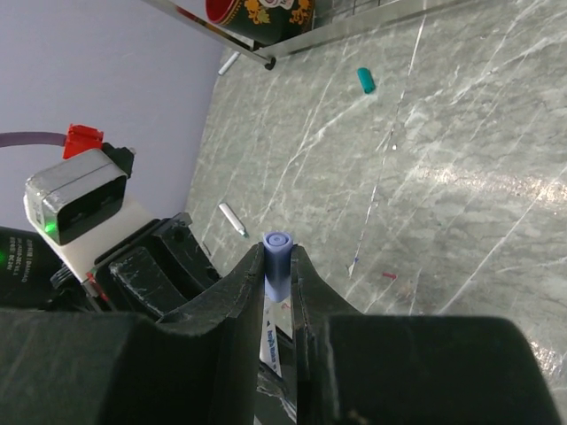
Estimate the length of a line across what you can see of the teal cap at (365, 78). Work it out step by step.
True size ≈ 3.2 cm
Edges: (362, 67), (370, 93)
Apparent size = sqrt((370 - 362)^2 + (93 - 67)^2) = 27 px
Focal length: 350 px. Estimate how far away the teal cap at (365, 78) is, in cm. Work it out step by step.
Depth = focal length * true size / apparent size = 350 * 3.2 / 27 = 41.5 cm
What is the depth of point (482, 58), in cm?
30.1
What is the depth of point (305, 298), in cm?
8.8
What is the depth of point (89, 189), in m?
0.174
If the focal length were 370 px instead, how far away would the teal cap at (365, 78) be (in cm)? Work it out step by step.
Depth = focal length * true size / apparent size = 370 * 3.2 / 27 = 43.9 cm
